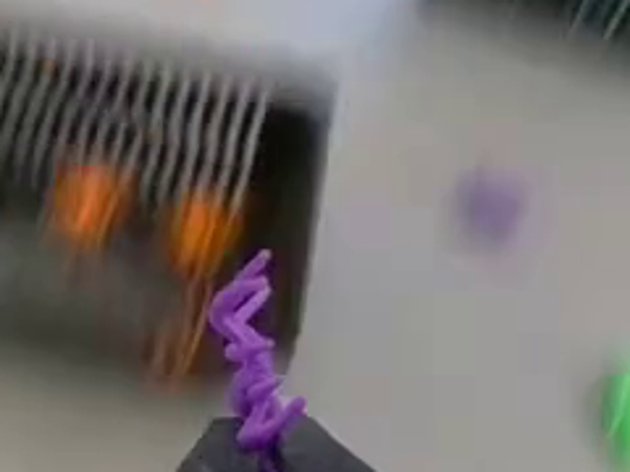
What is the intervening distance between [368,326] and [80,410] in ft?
0.347

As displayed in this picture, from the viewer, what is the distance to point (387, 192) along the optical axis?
34.8 cm

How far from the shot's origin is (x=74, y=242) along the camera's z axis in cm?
29.5

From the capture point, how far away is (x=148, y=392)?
0.878 feet

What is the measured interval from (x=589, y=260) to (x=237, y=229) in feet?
0.450

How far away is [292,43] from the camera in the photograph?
1.288 feet

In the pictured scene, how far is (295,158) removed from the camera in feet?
0.946

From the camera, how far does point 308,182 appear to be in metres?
0.271

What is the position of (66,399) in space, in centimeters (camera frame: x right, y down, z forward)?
(-7.8, 5.2, 25.8)

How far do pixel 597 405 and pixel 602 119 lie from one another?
148mm

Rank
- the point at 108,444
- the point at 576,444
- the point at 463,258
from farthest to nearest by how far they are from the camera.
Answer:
the point at 463,258, the point at 576,444, the point at 108,444

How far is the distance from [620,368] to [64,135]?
217 mm

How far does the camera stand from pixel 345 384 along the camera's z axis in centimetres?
28.8

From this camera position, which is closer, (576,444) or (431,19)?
(576,444)

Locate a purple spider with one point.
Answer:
(250, 365)

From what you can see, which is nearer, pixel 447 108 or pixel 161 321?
pixel 161 321

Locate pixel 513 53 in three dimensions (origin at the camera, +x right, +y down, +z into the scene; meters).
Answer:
(0.087, -0.082, 0.421)

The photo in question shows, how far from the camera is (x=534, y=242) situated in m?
0.349
